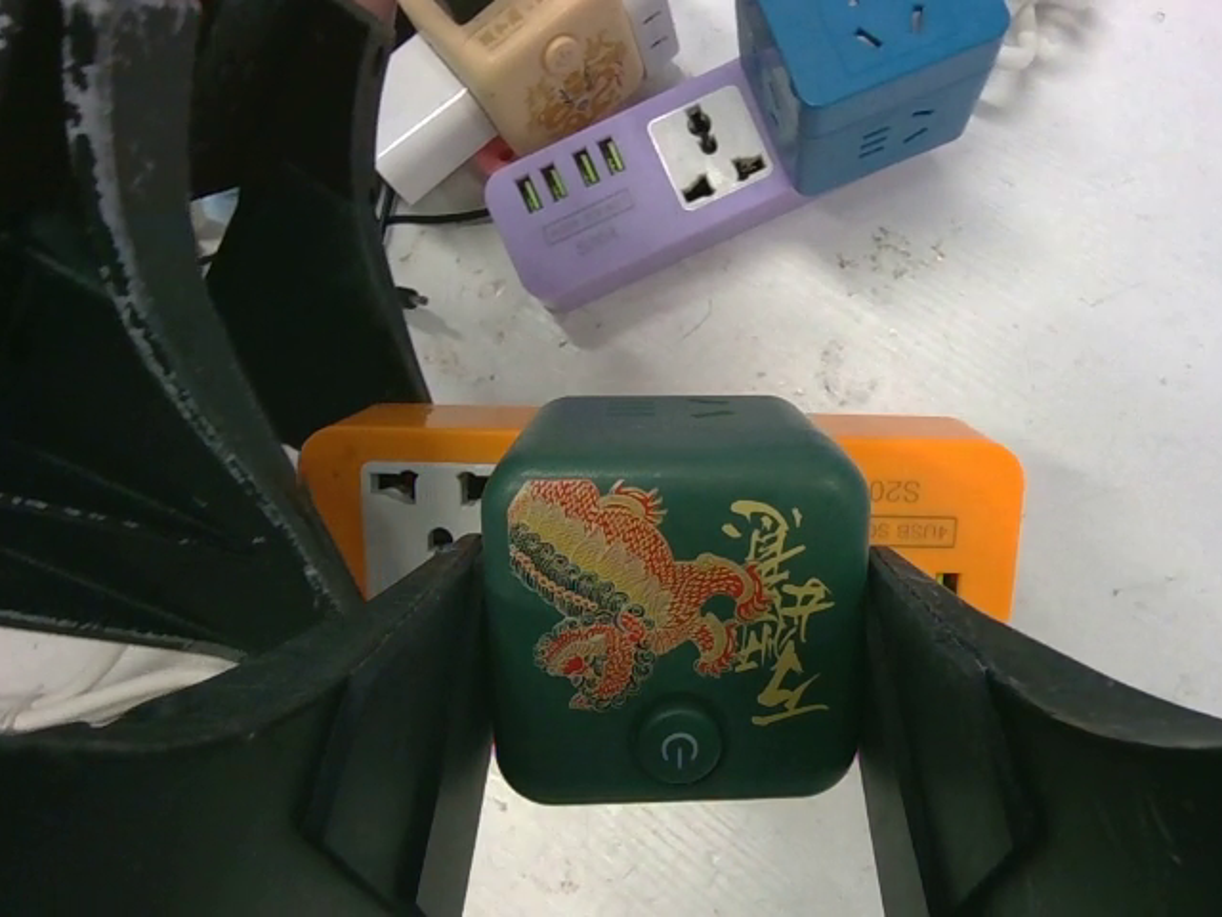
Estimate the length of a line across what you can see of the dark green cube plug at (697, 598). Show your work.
Physical span ≈ 5.2 cm
Opposite edges: (488, 601), (860, 597)
Span in pixels = √((860 − 488)² + (601 − 597)²) = 372 px
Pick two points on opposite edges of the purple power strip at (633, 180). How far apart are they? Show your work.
Physical span ≈ 5.2 cm
Opposite edges: (606, 122), (672, 261)
Span in pixels = √((672 − 606)² + (261 − 122)²) = 154 px
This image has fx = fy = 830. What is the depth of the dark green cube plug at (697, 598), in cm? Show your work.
Distance from the camera = focal length × physical span / span in pixels = 830 × 5.2 / 372 = 11.6 cm
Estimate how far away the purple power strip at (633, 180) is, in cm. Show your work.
Distance from the camera = focal length × physical span / span in pixels = 830 × 5.2 / 154 = 28.0 cm
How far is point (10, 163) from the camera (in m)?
0.103
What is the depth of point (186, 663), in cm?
31.0
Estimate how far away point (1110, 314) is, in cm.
28.6
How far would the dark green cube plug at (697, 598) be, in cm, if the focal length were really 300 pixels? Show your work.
Distance from the camera = focal length × physical span / span in pixels = 300 × 5.2 / 372 = 4.2 cm
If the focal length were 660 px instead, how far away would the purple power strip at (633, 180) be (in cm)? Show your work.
Distance from the camera = focal length × physical span / span in pixels = 660 × 5.2 / 154 = 22.3 cm
